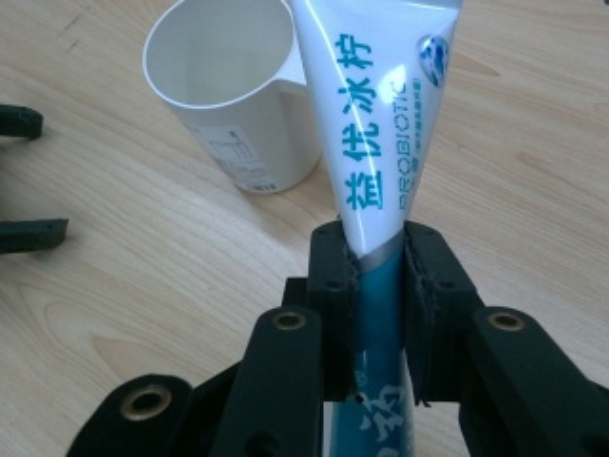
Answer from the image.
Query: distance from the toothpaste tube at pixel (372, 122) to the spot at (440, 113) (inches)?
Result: Best guess: 8.0 inches.
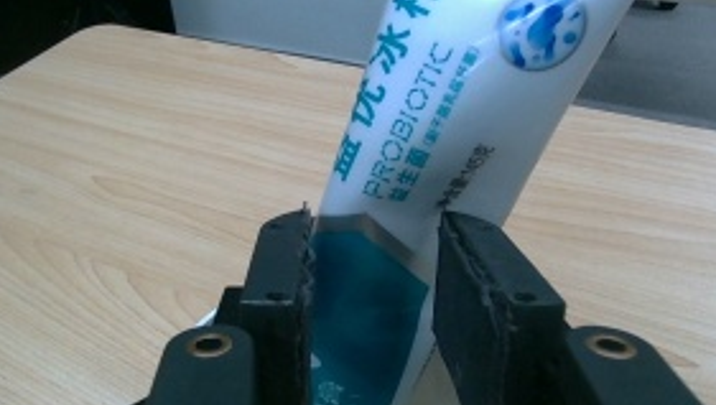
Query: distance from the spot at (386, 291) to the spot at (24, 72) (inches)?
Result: Best guess: 17.6 inches.
